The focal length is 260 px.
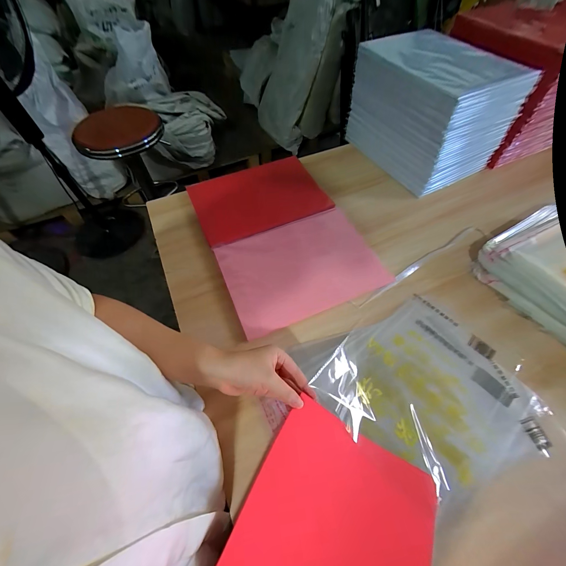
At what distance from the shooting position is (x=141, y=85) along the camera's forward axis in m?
1.509

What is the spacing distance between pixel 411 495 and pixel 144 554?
0.307 metres

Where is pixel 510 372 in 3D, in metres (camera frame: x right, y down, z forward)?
(0.362, 0.143, 0.421)

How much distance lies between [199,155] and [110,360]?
1677 mm

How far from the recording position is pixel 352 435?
36.1cm

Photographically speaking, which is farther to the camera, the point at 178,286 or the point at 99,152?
the point at 99,152

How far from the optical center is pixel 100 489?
176 mm

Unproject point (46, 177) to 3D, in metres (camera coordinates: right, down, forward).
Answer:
(-1.309, -0.582, 1.463)

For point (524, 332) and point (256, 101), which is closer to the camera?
point (524, 332)

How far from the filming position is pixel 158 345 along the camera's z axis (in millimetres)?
335

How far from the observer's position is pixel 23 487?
146mm

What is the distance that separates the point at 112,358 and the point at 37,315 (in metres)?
0.083

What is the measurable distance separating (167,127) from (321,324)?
5.281 feet

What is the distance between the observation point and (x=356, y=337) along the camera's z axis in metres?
0.446

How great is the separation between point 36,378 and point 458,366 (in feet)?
1.689

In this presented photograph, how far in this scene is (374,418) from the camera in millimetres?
382

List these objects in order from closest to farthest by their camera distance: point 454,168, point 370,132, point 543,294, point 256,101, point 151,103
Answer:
point 543,294 < point 454,168 < point 370,132 < point 151,103 < point 256,101

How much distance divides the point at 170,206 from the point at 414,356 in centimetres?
60.5

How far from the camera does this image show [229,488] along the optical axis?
13.53 inches

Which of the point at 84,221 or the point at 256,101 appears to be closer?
the point at 84,221

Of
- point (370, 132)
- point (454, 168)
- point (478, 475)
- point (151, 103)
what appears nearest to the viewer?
point (478, 475)

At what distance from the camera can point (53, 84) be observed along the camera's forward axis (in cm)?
134.6

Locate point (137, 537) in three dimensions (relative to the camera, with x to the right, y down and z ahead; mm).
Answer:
(-106, 186, 193)
